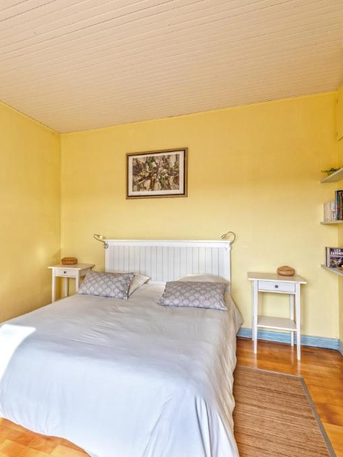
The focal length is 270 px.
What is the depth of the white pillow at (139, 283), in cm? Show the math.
Endpoints: (128, 293), (150, 277)
True size ≈ 32.3 cm
Apparent size = √((150 − 128)² + (293 − 277)²) = 27 px
Depth = focal length × true size / apparent size = 270 × 32.3 / 27 = 323.0 cm
